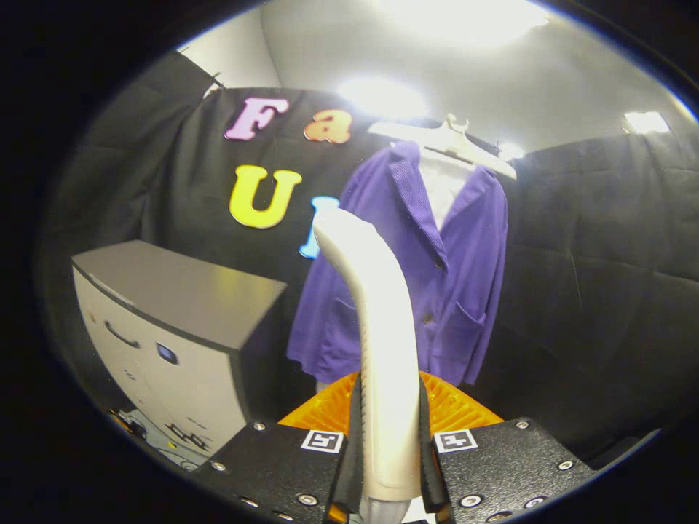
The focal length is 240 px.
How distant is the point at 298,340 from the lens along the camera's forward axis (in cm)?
42.4

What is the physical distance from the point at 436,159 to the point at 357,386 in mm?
456

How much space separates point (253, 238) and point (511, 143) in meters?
1.45

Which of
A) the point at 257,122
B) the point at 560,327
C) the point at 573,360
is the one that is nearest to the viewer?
the point at 573,360

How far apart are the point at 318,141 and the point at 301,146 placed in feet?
0.24

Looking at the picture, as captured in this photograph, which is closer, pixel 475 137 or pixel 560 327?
pixel 560 327

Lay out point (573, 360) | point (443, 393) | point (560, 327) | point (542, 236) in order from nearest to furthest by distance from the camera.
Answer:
point (443, 393), point (573, 360), point (560, 327), point (542, 236)

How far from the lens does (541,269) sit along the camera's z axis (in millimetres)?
628

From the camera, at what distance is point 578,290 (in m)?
0.45

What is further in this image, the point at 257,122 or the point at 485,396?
the point at 257,122

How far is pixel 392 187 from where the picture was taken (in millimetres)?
379

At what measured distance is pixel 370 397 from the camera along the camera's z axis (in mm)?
95

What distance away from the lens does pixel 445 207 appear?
0.40 metres

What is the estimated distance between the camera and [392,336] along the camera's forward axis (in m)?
0.11

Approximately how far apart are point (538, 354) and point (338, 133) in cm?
121.7

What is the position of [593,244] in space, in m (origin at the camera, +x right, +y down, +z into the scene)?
(0.702, -0.072, 0.418)

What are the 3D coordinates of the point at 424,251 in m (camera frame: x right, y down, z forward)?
(0.126, -0.021, 0.389)

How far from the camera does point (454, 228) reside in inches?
14.87

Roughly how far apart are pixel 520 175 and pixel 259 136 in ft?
3.89

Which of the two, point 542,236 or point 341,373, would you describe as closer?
point 341,373

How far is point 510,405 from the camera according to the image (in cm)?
53.1

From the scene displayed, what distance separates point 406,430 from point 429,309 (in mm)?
331

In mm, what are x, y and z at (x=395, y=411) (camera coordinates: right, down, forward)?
(17, 76, 85)
